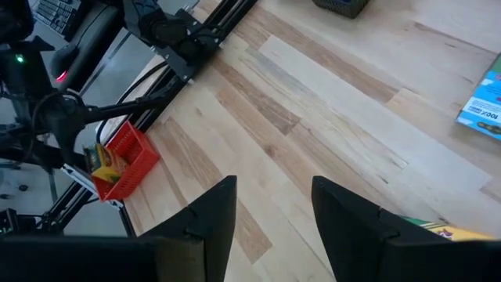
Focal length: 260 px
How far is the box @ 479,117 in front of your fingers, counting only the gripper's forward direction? Roughly 188 mm
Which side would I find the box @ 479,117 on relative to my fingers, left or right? Right
